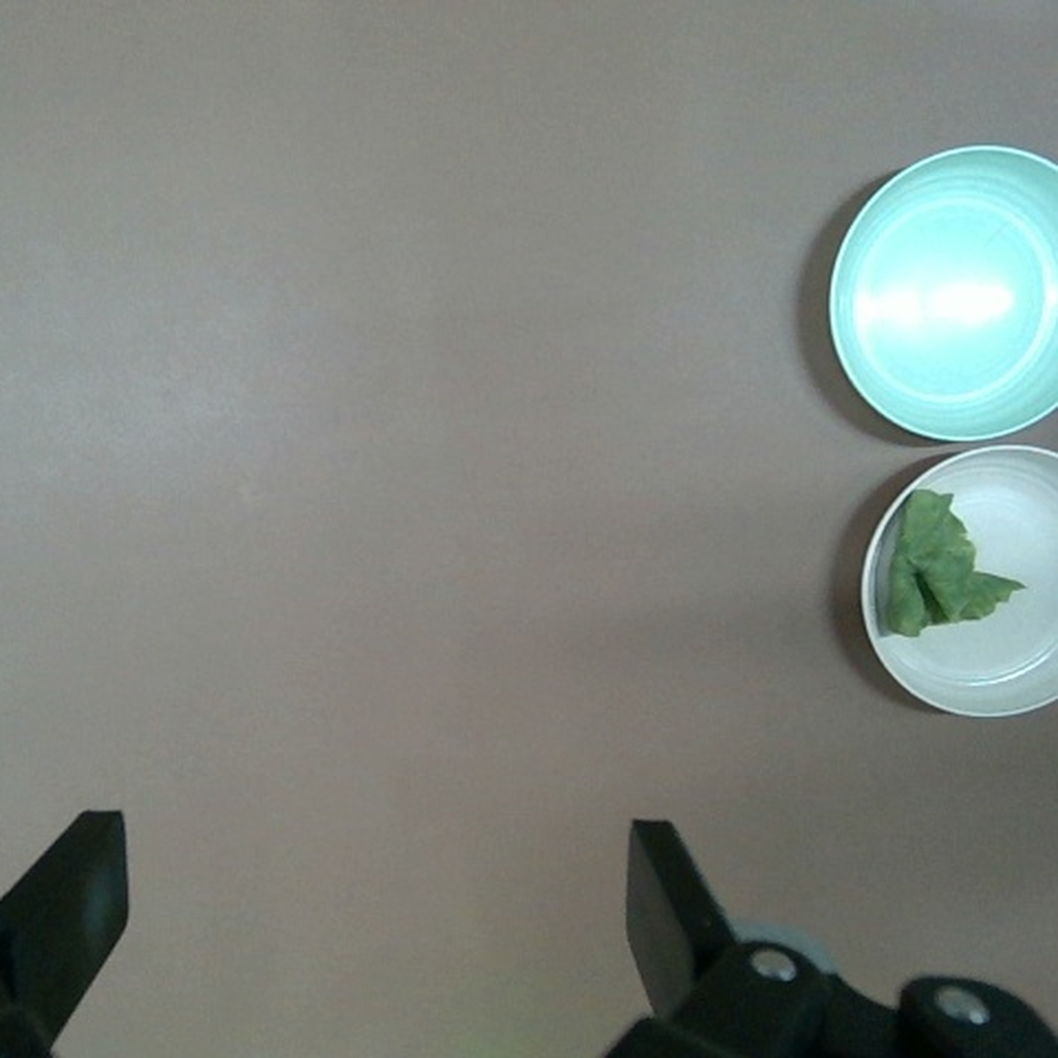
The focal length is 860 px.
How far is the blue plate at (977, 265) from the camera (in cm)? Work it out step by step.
True size ≈ 19.7 cm
Edges: (974, 148), (974, 439)
Apparent size = 439 − 148 = 291 px
Distance from the camera = focal length × true size ÷ apparent size = 860 × 19.7 ÷ 291 = 58.2 cm
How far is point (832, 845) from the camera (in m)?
0.66
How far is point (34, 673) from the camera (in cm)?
64.2
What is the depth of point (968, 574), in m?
0.61
